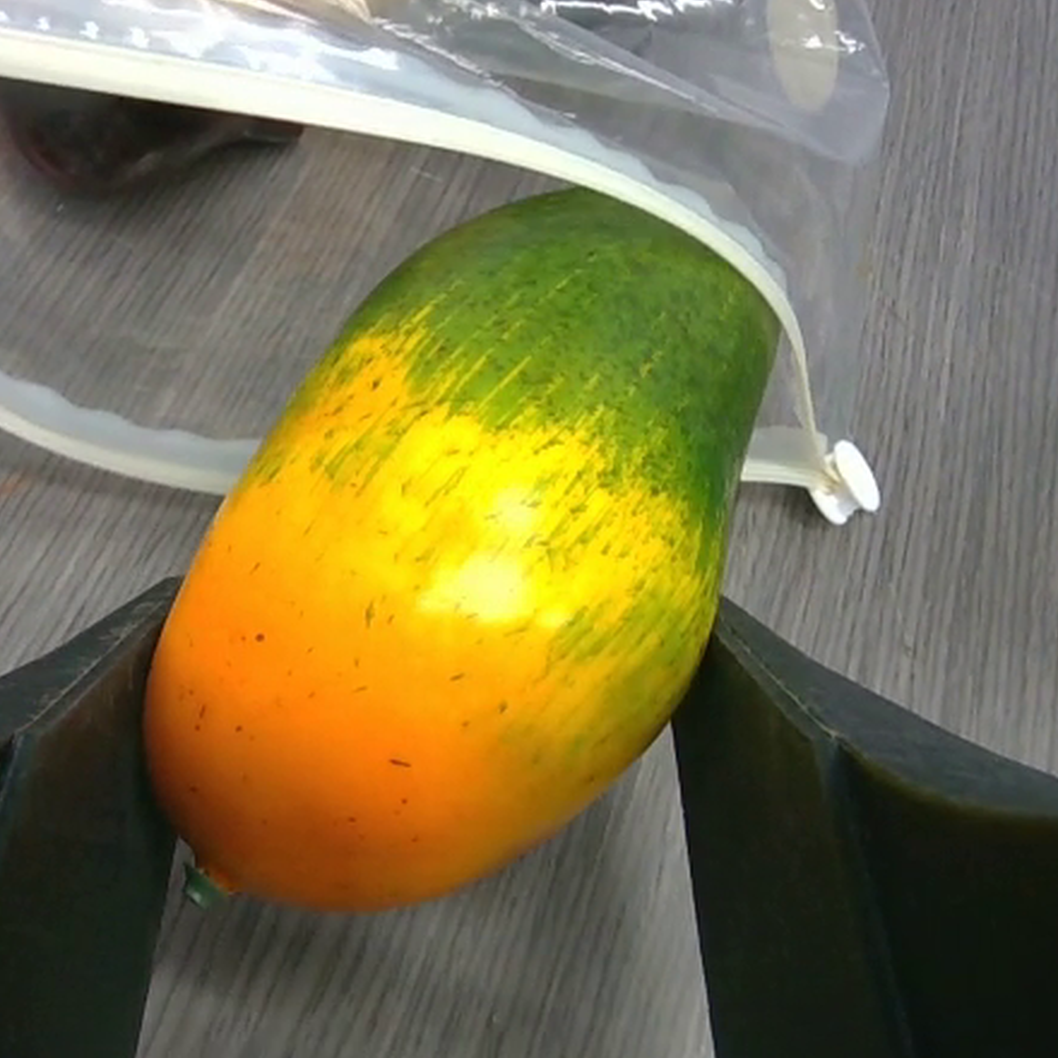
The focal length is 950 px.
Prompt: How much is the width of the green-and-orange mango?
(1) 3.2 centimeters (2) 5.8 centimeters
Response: 2

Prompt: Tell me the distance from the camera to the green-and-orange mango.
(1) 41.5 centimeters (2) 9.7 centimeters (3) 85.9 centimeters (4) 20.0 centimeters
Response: 2

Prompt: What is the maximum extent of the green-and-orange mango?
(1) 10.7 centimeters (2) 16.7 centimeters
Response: 1

